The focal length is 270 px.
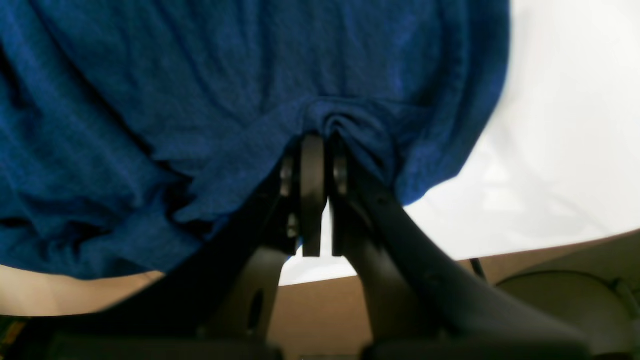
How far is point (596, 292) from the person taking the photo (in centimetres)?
105.7

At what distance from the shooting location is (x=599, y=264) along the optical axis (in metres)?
1.052

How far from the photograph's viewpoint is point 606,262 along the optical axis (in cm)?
104.1

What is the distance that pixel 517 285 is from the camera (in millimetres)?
1144

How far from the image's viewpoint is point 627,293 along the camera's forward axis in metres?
1.063

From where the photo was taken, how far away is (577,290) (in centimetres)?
106.7
